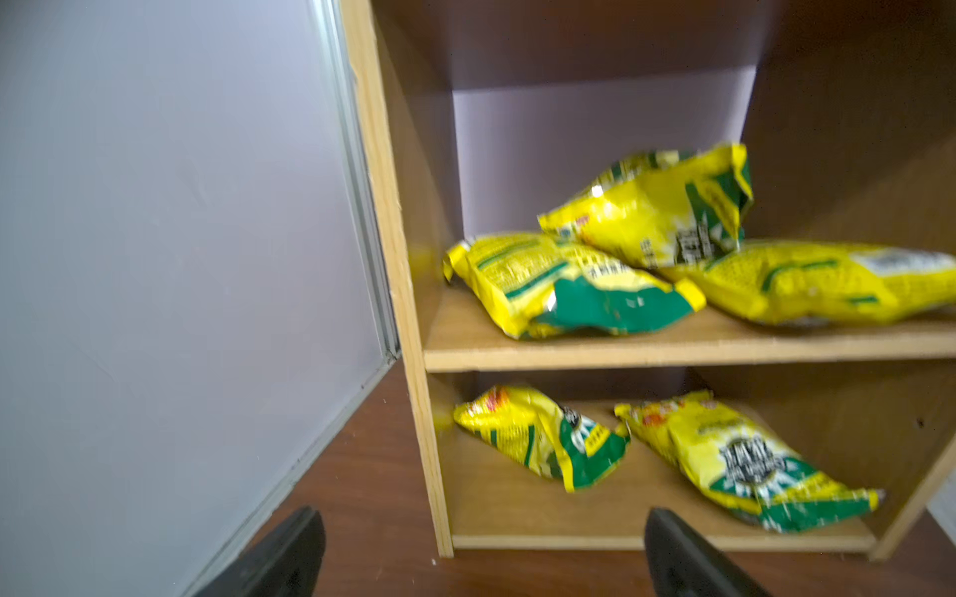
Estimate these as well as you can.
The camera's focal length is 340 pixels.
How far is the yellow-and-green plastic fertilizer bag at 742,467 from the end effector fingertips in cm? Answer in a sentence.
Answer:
The Euclidean distance from the gripper fingertips to the yellow-and-green plastic fertilizer bag at 742,467 is 24.8 cm.
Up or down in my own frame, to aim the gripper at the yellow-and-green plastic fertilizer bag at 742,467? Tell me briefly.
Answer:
It's down in the gripper's frame.
